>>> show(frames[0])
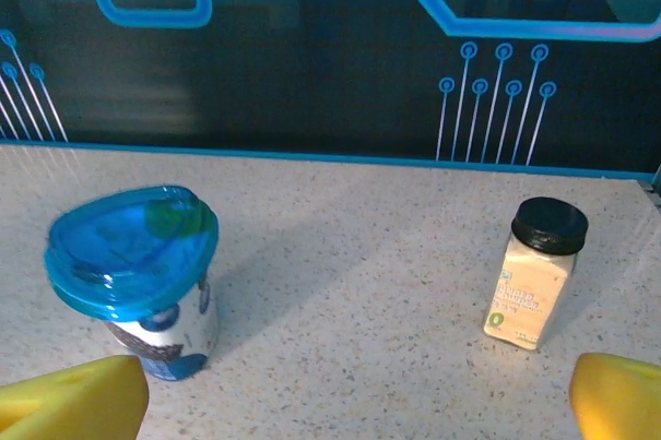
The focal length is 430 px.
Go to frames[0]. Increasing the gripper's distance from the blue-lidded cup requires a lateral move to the right.
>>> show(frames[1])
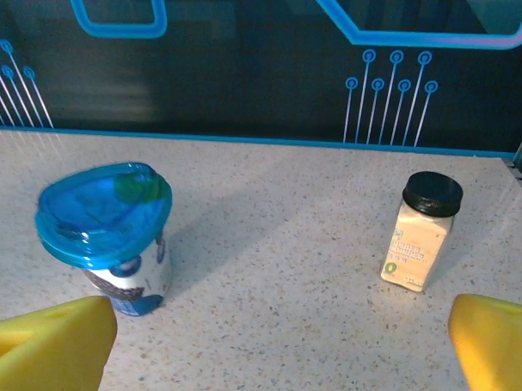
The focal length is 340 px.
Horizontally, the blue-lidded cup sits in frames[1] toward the left.
